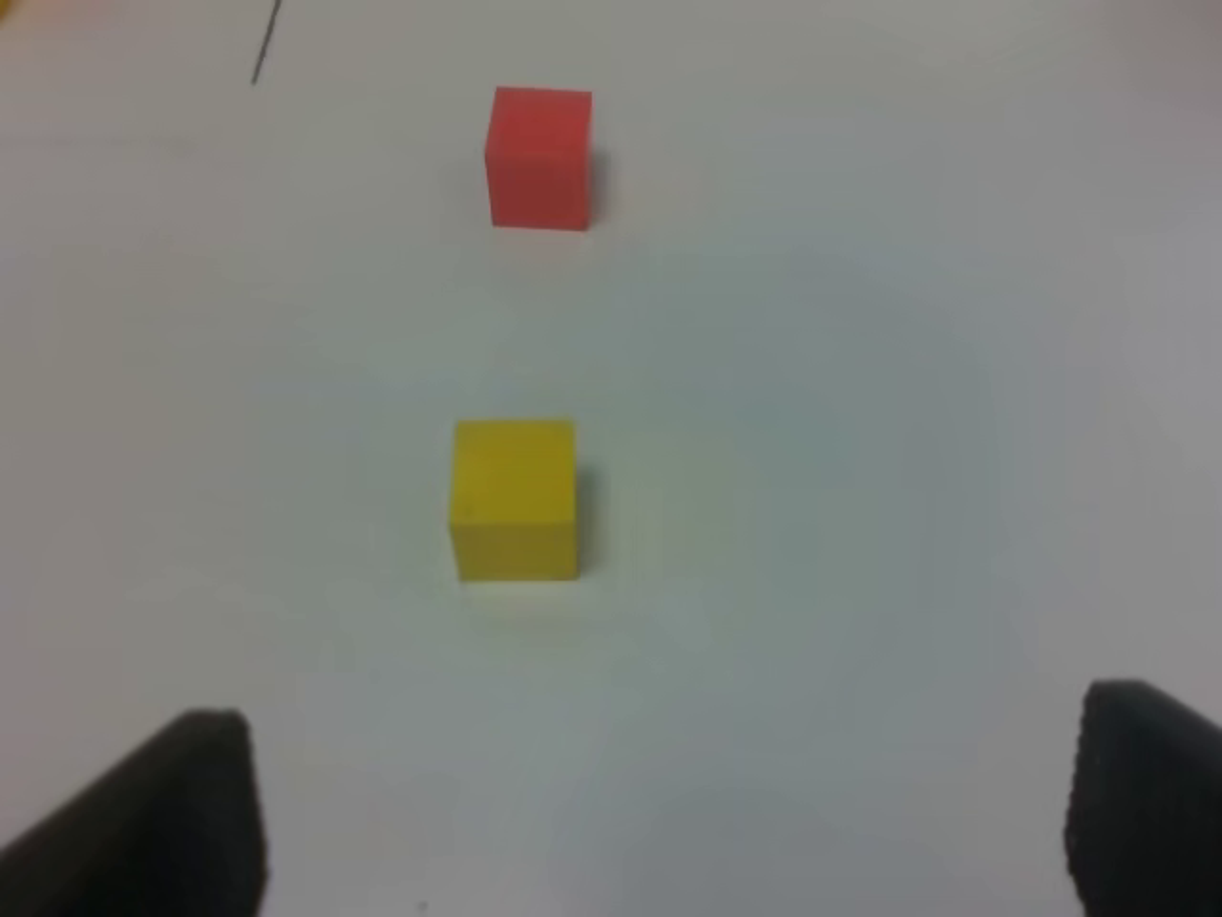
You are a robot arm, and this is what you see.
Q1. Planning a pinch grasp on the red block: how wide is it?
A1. 1.6 inches

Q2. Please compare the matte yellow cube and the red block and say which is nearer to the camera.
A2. the matte yellow cube

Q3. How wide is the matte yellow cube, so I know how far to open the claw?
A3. 1.5 inches

